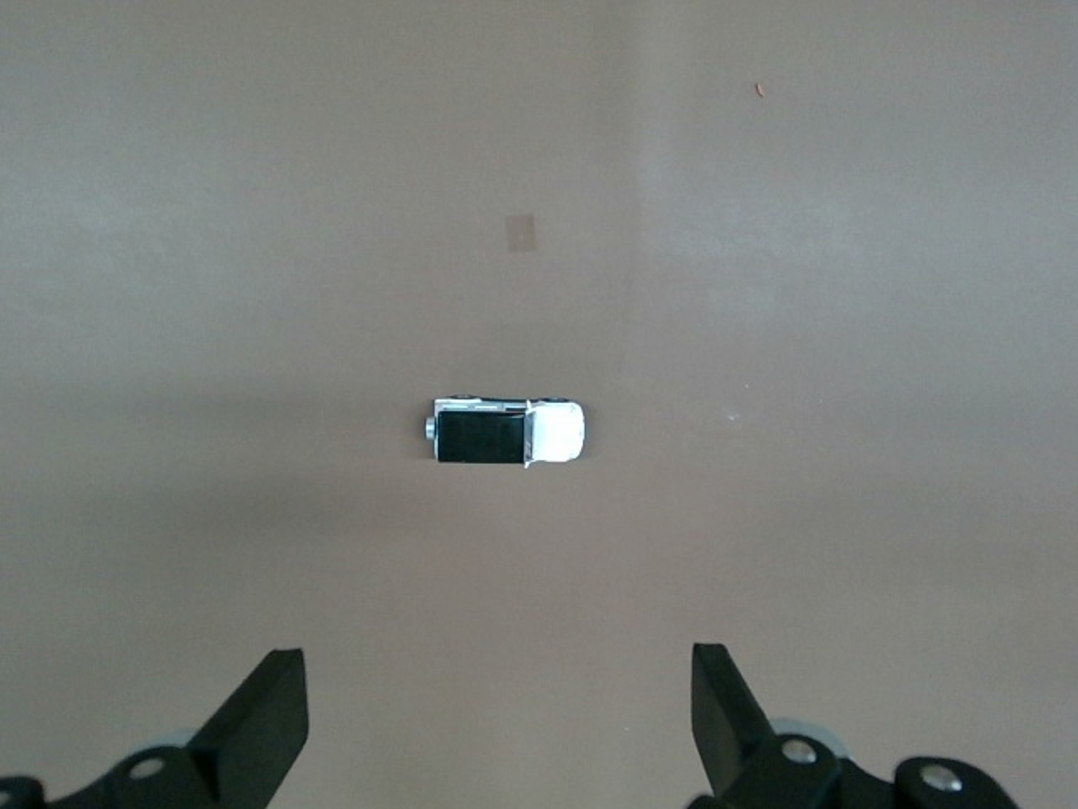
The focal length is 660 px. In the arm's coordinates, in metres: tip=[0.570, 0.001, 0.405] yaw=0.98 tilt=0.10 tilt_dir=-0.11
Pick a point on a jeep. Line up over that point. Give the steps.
Jeep: at (507, 432)
Where the gripper would land: (510, 405)
Error right in the picture ≈ -0.002 m
Error up in the picture ≈ -0.019 m
Picture right, in the arm's axes = (cos(yaw), sin(yaw)) = (cos(0.98), sin(0.98)) = (0.557, 0.830)
Picture up, in the arm's axes = (-sin(yaw), cos(yaw)) = (-0.830, 0.557)
Move = error right · picture right + error up · picture up = -0.002 · (0.557, 0.830) + (-0.019) · (-0.830, 0.557) = (0.015, -0.012) m
Goal = tip + move = (0.570, 0.001) + (0.015, -0.012) = (0.585, -0.011) m
Distance to move = √(0.015² + (-0.012)²) = 0.019 m
Already lined up (within 0.02 m)? 0.019 < 0.02, so yes
